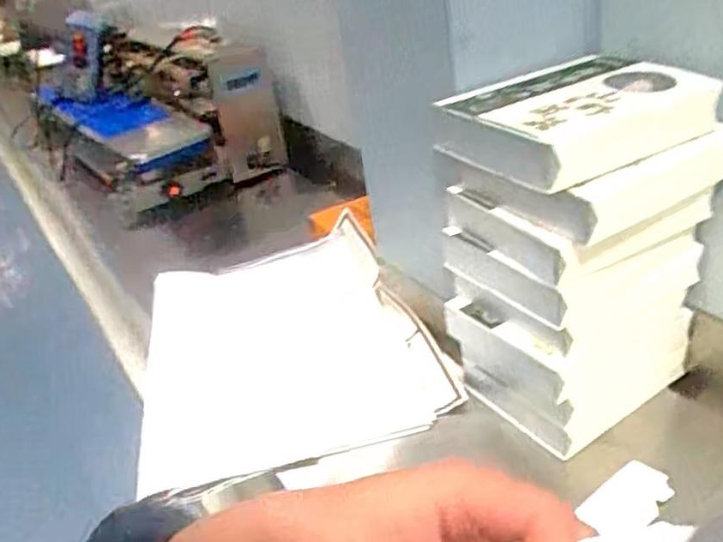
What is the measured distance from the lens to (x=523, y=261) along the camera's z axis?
61.2 centimetres

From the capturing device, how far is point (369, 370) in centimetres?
116.3

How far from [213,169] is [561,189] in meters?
0.885

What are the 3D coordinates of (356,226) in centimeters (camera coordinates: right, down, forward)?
(-0.7, -6.8, 103.1)

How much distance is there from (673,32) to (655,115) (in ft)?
0.739

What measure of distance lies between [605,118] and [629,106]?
32 mm

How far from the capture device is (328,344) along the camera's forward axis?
117.0 cm

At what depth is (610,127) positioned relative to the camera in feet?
1.799

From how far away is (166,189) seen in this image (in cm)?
131.3

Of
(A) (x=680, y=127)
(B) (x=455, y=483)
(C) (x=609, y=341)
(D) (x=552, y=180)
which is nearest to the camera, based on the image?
(B) (x=455, y=483)

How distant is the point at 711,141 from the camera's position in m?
0.585

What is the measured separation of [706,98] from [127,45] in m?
1.239

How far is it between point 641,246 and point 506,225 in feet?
0.438

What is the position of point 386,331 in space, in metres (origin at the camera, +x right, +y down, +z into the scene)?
(0.041, 0.100, 1.107)

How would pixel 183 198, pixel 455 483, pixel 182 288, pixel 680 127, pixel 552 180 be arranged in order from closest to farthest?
pixel 455 483 → pixel 552 180 → pixel 680 127 → pixel 182 288 → pixel 183 198

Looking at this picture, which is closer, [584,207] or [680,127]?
[584,207]

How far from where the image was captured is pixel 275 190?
134.2 cm

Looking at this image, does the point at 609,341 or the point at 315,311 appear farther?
the point at 315,311

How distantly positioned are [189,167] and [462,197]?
739 millimetres

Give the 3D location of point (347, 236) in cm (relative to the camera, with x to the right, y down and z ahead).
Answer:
(-2.1, -5.4, 104.5)

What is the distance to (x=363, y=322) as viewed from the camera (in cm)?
111.5

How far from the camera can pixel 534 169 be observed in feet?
1.759
